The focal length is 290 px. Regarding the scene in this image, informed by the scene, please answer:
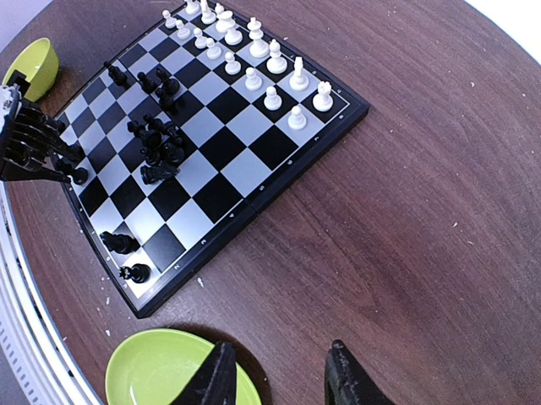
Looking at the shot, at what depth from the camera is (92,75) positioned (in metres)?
0.314

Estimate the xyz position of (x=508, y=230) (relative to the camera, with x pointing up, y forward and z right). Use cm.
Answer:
(-3.0, 21.7, 23.1)

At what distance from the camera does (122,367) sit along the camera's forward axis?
0.208 metres

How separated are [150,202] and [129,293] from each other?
84 millimetres

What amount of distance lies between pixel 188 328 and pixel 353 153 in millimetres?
213

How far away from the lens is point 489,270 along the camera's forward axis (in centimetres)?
21.1

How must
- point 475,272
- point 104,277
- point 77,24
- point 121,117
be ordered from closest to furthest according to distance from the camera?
point 475,272 < point 104,277 < point 121,117 < point 77,24

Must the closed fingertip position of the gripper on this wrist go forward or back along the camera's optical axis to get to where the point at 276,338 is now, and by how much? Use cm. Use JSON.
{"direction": "forward", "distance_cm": 12.6}

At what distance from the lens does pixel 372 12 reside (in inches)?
11.62

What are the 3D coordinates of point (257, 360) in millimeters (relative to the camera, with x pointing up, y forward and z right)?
(-134, 214, -14)

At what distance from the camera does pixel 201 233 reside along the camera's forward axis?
22.9 cm

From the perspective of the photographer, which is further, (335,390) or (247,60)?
(247,60)

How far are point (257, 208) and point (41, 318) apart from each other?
289 millimetres

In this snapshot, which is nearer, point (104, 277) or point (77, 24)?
point (104, 277)

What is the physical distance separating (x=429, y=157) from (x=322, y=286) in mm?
156

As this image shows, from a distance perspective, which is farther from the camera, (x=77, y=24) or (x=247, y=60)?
(x=77, y=24)

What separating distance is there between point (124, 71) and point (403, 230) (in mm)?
345

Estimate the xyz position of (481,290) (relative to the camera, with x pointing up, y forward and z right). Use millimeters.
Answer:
(-83, 208, 190)

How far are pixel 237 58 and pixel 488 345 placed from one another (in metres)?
0.378

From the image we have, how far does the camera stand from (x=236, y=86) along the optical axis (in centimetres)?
26.1

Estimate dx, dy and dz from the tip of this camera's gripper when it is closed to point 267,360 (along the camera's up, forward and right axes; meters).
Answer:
(-0.079, 0.122, -0.008)

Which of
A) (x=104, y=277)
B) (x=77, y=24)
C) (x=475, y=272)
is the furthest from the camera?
(x=77, y=24)

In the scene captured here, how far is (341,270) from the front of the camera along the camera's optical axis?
22.7 cm

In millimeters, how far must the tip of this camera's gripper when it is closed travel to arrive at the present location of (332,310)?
140

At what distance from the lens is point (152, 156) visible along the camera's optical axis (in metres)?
0.241

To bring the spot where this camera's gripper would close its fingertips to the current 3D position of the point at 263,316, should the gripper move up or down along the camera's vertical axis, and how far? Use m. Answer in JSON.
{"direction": "down", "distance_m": 0.042}

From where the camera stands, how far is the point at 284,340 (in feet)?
0.712
